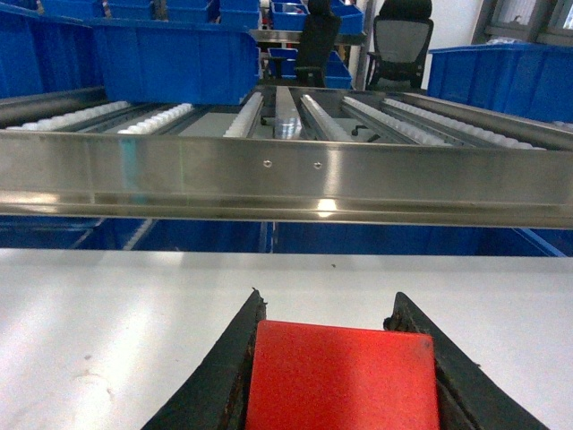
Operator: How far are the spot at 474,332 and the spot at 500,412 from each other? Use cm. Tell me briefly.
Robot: 40.9 centimetres or so.
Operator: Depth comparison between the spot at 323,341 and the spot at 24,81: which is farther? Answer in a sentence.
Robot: The spot at 24,81 is further.
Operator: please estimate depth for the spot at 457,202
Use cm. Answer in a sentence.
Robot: It's 44.5 centimetres away.
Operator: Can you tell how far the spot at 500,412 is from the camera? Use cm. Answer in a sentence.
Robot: The camera is 6.3 centimetres from the spot at 500,412.
